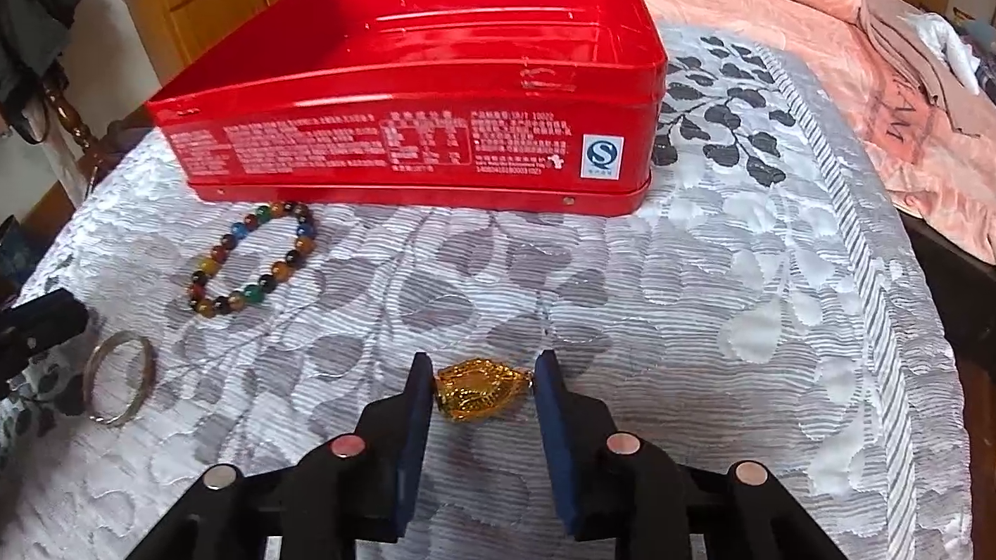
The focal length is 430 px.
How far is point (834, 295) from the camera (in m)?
0.135
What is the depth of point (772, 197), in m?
0.173
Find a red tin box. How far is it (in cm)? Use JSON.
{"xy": [481, 79], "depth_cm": 13.7}
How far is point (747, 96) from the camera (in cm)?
23.4
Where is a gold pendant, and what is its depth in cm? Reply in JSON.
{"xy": [477, 387], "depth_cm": 12.3}
